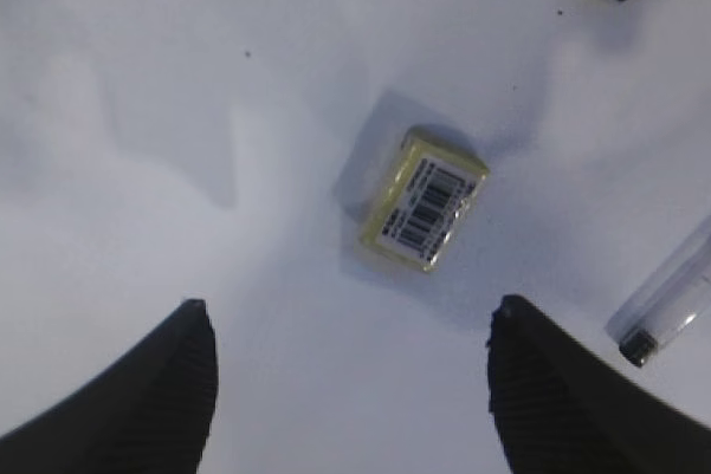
camera to the barcode label at [425, 213] distance pls
A rough figure will do. 6 inches.
Which direction, left or right, aligns the end effector with the barcode label at [425, 213]? Right.
